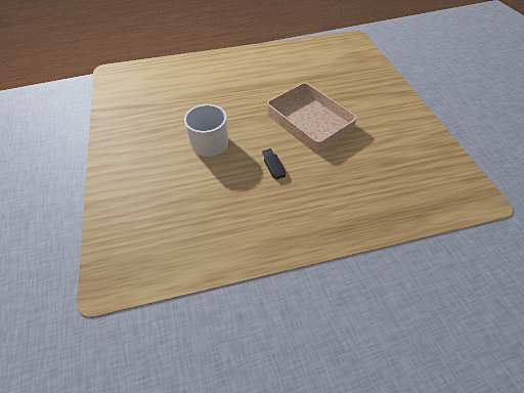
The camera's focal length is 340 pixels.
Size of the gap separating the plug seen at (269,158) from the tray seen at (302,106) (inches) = 1.6
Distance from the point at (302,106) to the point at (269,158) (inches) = 4.4
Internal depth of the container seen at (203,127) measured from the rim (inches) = 1.3
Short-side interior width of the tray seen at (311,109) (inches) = 2.8
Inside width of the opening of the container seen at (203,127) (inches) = 1.8
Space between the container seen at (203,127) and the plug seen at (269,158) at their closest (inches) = 1.8
